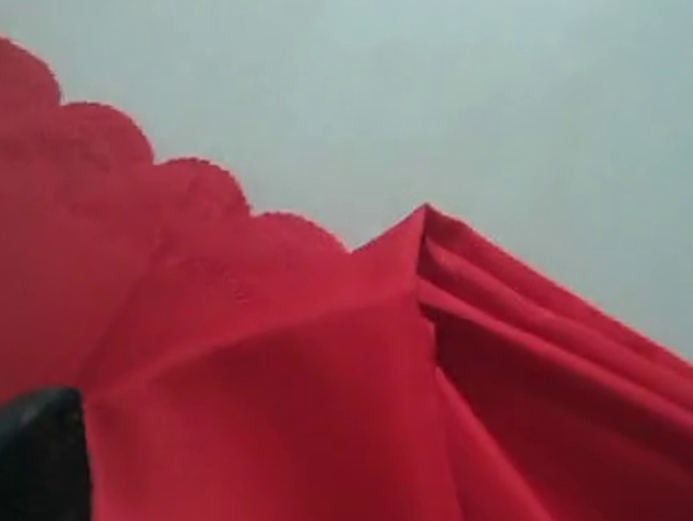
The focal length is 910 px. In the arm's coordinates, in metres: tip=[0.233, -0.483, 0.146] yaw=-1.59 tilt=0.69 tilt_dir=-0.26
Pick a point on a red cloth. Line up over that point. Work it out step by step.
Red cloth: pixel (408, 479)
Spot straight below the gripper: (353, 479)
Gap right in the picture ≈ 0.013 m
Gap up in the picture ≈ -0.001 m
Picture right, in the arm's axes = (cos(yaw), sin(yaw)) = (cos(-1.59), sin(-1.59)) = (-0.019, -1.000)
Picture up, in the arm's axes = (-sin(yaw), cos(yaw)) = (1.000, -0.019)
Move = gap right × picture right + gap up × picture up = 0.013 × (-0.019, -1.000) + (-0.001) × (1.000, -0.019) = (-0.001, -0.013) m
New position = tip + move = (0.233, -0.483) + (-0.001, -0.013) = (0.232, -0.496) m
Length of the move = √((-0.001)² + (-0.013)²) = 0.013 m
Lined up to begin with (within 0.02 m)? 0.013 < 0.02, so yes
